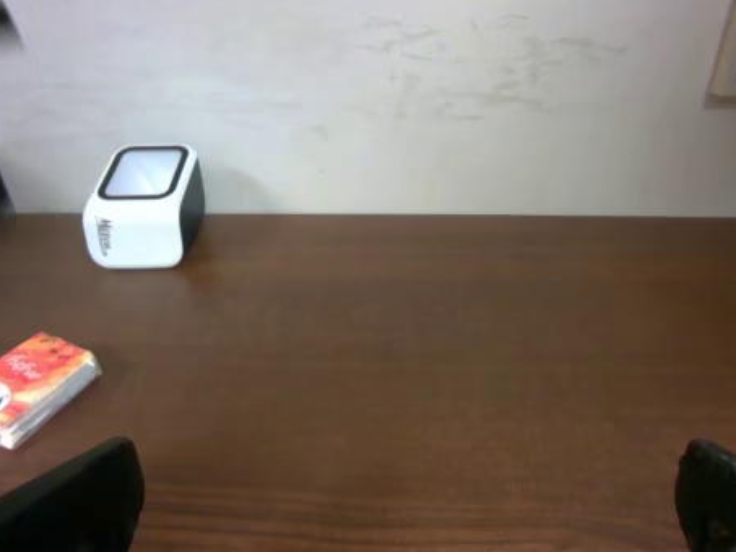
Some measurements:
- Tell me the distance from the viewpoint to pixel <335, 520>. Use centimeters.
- I'd say 27.7 centimeters.
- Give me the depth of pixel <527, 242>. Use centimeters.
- I'd estimate 55.9 centimeters.
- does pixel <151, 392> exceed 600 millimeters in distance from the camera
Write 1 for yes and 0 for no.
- 0
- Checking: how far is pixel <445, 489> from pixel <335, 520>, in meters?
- approx 0.063 meters
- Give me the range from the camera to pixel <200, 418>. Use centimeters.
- 34.9 centimeters, roughly.
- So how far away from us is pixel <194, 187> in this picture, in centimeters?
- Maybe 56.0 centimeters.
